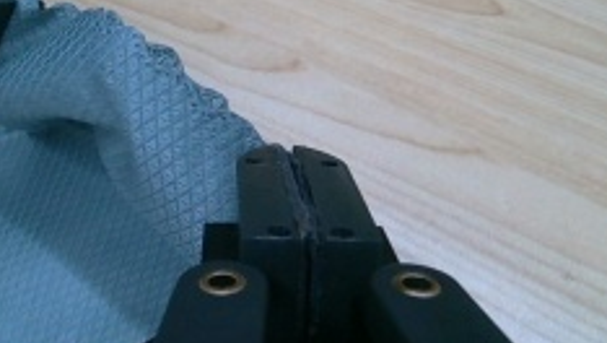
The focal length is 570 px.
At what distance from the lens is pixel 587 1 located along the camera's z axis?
0.216m

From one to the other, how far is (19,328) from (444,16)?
0.563 feet

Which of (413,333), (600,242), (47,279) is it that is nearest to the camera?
(413,333)

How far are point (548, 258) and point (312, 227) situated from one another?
3.88 inches

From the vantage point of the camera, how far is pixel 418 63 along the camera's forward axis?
19.7 cm

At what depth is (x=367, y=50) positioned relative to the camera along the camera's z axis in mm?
200

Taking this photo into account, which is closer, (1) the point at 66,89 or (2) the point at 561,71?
(1) the point at 66,89

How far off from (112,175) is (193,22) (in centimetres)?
9.7

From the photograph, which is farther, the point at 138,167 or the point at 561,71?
the point at 561,71

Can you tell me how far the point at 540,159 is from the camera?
0.579ft

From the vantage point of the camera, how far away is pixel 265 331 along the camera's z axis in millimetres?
63

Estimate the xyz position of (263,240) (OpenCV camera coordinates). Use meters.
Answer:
(-0.006, 0.009, 0.077)

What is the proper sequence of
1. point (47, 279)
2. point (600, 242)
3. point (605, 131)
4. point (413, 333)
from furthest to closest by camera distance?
point (605, 131) > point (600, 242) > point (47, 279) > point (413, 333)

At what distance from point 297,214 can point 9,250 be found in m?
0.100

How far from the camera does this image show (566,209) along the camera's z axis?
16.7 centimetres

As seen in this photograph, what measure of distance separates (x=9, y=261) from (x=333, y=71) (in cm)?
11.8

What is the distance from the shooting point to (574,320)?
149 millimetres

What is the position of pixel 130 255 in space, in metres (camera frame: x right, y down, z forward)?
(-0.045, 0.022, 0.142)

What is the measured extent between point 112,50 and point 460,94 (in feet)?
0.377

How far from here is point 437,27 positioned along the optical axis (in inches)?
8.16

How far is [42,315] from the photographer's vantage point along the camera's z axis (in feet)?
0.434

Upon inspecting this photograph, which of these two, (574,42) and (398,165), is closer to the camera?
(398,165)

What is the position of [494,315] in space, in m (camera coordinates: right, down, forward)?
(0.048, 0.037, 0.149)
